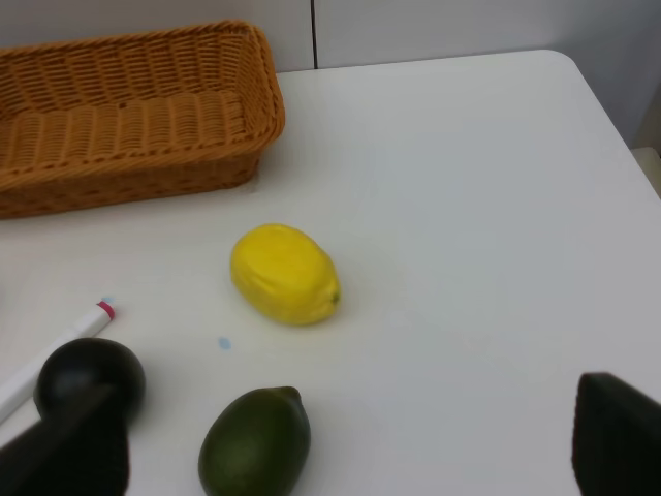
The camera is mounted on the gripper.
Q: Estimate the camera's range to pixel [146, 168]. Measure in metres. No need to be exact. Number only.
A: 0.47
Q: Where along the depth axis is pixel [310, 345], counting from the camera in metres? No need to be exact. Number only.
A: 0.44
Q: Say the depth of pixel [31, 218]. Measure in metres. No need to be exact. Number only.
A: 0.52
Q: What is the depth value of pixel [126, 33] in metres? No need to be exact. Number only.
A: 0.63
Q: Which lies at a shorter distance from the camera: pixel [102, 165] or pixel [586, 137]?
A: pixel [102, 165]
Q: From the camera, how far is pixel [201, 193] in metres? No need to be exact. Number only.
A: 0.54
